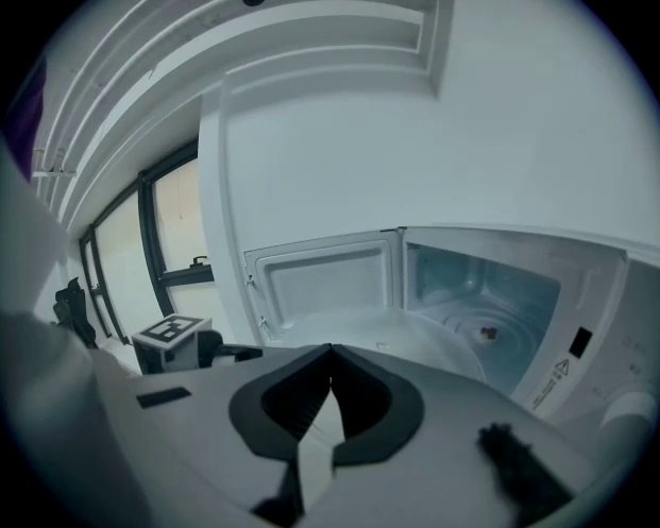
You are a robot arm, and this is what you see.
The spot at (430, 187) and the spot at (229, 331): distance?
[a] 241.3 centimetres
[b] 138.4 centimetres
b
The spot at (316, 122) and the spot at (295, 211): distance?
[a] 35.9 centimetres
[b] 17.2 centimetres
[c] 24.9 centimetres
a
The spot at (436, 232) and the spot at (310, 233): distance?
[a] 42.7 centimetres
[b] 28.5 centimetres
a
Tell me how far into the scene the spot at (229, 331) sits, measured from the camera.
[a] 277.5 centimetres
[b] 162.4 centimetres
[c] 95.1 centimetres
[d] 55.7 centimetres
c
How far back from the lens is the spot at (430, 187)?
[a] 29.3 centimetres
[b] 88.4 centimetres
[c] 50.9 centimetres
[d] 16.8 centimetres
c
how about the spot at (295, 211), is it farther than 30 centimetres from the camera
[a] No
[b] Yes
b
please estimate depth for the spot at (316, 122)
[a] 79.2 centimetres
[b] 48.9 centimetres
b
Would you say the spot at (208, 187) lies more than 20 centimetres from where the camera is?
[a] No
[b] Yes
b
